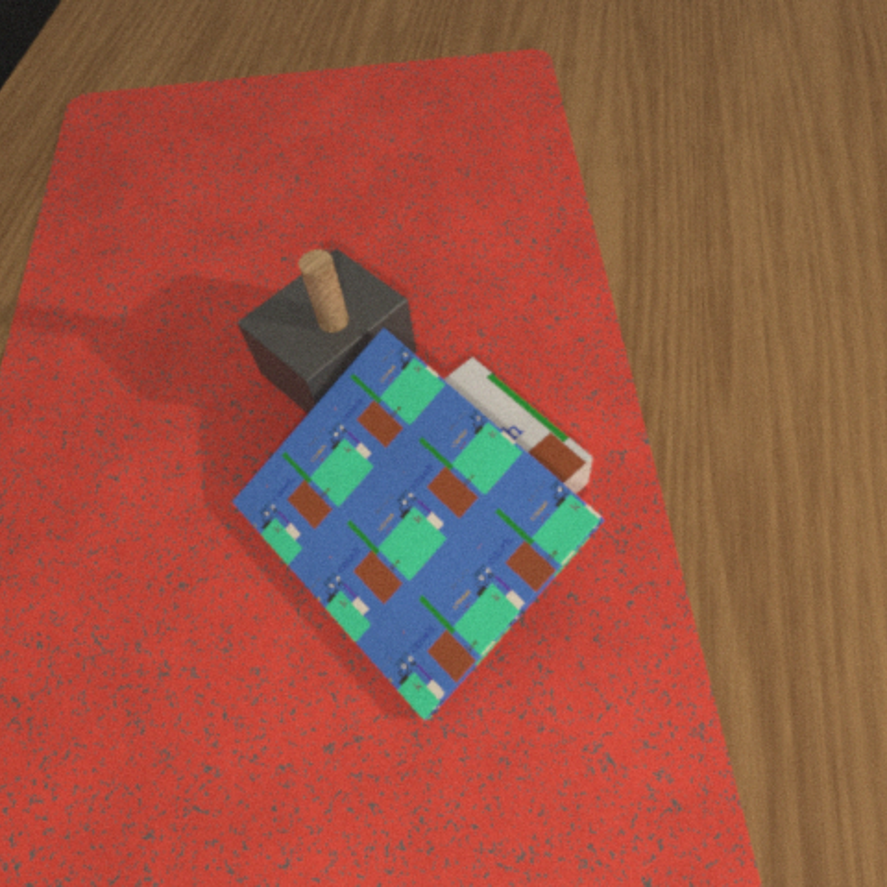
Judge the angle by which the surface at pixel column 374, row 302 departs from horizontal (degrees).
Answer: 0°
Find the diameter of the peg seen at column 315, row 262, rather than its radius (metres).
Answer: 0.016 meters
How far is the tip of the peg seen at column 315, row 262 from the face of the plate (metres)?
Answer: 0.042 meters
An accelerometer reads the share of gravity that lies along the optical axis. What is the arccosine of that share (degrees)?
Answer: 31°
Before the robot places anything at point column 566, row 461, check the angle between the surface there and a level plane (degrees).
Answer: 0°
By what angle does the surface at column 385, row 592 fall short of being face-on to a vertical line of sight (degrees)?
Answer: 22°
